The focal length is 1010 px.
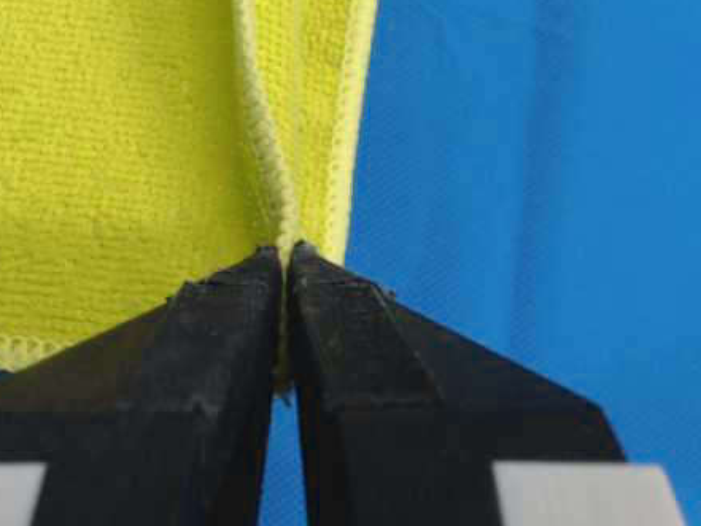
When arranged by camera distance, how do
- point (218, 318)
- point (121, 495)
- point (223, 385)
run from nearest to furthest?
1. point (121, 495)
2. point (223, 385)
3. point (218, 318)

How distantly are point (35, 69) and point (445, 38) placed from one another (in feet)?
0.284

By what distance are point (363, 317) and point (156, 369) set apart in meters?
0.031

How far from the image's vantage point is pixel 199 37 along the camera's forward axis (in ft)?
0.654

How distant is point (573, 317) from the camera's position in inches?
8.72

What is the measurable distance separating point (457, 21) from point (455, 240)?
0.048 m

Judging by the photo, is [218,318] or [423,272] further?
[423,272]

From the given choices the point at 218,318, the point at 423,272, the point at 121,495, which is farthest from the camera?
the point at 423,272

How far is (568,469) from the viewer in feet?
0.242

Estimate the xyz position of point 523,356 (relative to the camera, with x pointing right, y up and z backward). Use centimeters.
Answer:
(3.6, -2.0, -21.8)

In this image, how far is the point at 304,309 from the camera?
12.8 centimetres

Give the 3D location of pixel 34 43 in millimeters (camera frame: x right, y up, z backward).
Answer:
(-62, 43, -192)

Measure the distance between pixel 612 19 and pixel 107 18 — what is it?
0.113m

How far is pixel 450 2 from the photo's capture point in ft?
0.722

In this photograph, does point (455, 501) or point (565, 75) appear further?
point (565, 75)

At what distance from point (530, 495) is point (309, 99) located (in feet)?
0.416

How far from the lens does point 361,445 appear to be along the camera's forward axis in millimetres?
85

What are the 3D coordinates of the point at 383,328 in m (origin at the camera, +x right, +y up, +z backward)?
(0.004, -0.008, -0.118)

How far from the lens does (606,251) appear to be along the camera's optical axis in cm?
22.5

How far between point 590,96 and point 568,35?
0.014 metres

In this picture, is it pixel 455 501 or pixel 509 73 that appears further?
pixel 509 73

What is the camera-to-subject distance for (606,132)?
22.8cm

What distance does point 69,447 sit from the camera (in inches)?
3.10
